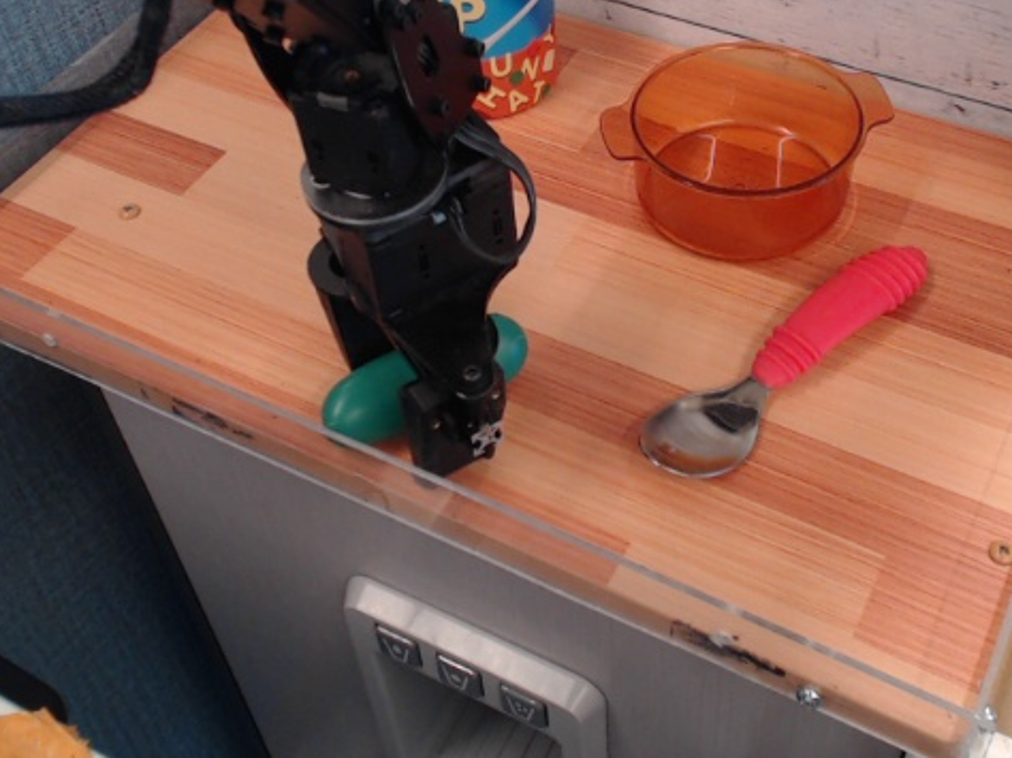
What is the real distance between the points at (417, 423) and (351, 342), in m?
0.07
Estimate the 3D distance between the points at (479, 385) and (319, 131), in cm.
8.2
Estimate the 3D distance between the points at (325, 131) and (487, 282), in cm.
7.4
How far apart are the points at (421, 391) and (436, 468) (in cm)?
3.2
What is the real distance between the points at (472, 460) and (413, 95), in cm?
14.3
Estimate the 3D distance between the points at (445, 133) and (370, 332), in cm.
11.7
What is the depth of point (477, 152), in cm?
35.8
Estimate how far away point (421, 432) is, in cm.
37.6
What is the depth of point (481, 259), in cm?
38.0
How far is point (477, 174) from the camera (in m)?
0.36
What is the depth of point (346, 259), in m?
0.38
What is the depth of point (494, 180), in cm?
36.2
